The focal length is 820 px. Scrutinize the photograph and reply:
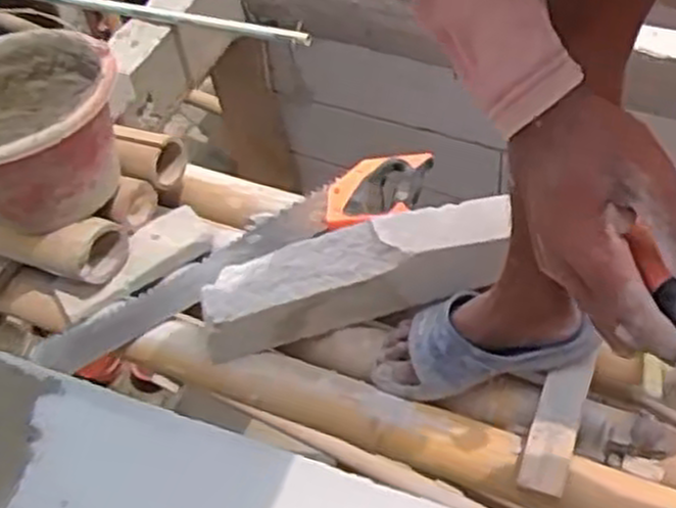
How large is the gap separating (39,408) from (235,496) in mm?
102

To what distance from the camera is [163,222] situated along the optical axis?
3.525 ft

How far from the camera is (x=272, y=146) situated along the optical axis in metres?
2.099

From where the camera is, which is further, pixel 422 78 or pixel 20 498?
pixel 422 78

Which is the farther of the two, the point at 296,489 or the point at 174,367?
the point at 174,367

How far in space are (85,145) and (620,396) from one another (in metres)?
0.659

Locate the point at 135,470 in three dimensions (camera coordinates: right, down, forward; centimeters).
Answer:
(-8.1, 8.7, 34.8)

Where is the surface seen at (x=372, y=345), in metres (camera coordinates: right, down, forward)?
(0.042, 0.109, 0.991)

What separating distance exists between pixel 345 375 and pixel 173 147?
373 mm

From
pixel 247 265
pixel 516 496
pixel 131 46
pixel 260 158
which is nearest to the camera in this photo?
pixel 516 496

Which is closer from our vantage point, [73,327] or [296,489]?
[296,489]

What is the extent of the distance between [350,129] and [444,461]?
1059mm

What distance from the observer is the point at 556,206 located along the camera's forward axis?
1.221ft

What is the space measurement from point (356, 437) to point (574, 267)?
0.565m

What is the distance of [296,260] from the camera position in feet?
3.092

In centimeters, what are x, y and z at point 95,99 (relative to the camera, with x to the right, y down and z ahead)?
(-26.1, -16.8, 90.4)

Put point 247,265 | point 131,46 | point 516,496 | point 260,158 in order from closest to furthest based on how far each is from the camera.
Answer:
point 516,496 → point 247,265 → point 131,46 → point 260,158

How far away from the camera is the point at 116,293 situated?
1.046 metres

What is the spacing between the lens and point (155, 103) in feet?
4.916

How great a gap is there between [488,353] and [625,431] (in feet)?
0.538

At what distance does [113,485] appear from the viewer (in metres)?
0.345

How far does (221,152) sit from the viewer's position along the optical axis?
2.036 metres

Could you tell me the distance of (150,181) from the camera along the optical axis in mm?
1083
